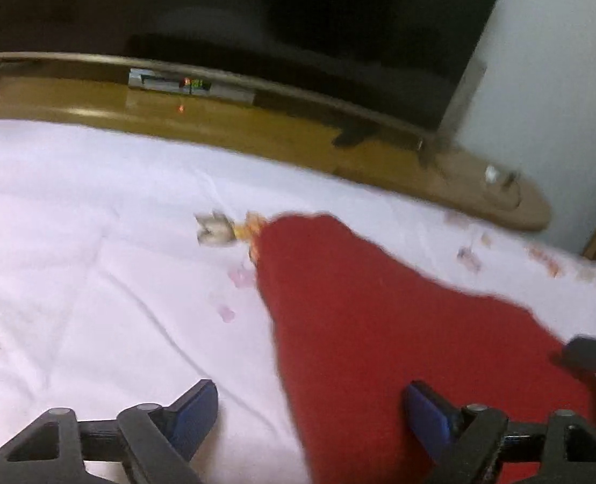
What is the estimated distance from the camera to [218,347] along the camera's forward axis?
0.20 meters

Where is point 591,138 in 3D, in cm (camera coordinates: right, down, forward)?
(99.9, -39.7, 110.2)

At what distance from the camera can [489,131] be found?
43.42 inches

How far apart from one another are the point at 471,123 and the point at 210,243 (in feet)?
3.49

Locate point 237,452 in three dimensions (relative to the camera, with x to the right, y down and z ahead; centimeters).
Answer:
(-2.6, 8.7, 15.2)

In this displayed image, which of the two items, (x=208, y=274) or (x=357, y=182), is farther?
(x=357, y=182)

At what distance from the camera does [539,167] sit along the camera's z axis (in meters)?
1.17

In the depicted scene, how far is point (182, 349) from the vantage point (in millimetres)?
186

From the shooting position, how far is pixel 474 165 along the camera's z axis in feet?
3.25

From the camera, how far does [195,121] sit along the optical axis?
698mm

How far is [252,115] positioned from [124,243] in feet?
1.96

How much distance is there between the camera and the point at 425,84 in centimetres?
77.3

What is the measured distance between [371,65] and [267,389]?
72.6 centimetres

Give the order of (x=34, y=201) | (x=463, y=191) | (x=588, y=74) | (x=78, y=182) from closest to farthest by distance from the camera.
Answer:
1. (x=34, y=201)
2. (x=78, y=182)
3. (x=463, y=191)
4. (x=588, y=74)

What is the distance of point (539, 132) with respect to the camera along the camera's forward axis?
1.10m

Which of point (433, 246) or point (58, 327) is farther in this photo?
point (433, 246)

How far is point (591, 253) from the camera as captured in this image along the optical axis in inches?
49.64

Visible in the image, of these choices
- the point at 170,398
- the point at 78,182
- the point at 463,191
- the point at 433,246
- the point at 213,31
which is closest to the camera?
the point at 170,398

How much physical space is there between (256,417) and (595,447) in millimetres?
139

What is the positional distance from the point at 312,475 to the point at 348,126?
786 millimetres

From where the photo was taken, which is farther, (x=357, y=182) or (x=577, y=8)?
(x=577, y=8)

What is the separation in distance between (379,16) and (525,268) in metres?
0.56

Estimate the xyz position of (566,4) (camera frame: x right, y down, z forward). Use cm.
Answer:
(76.7, -74.2, 84.7)
